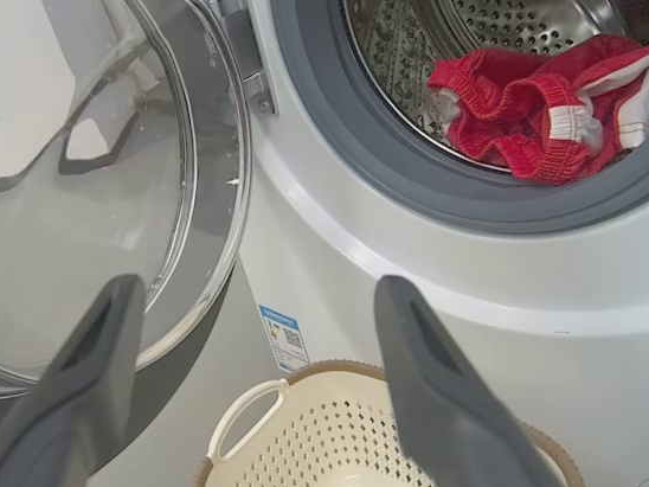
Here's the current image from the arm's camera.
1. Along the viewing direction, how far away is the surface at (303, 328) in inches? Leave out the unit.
25.8
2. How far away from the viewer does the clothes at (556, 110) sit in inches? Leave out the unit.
16.3
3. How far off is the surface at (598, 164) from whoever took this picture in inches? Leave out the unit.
16.9
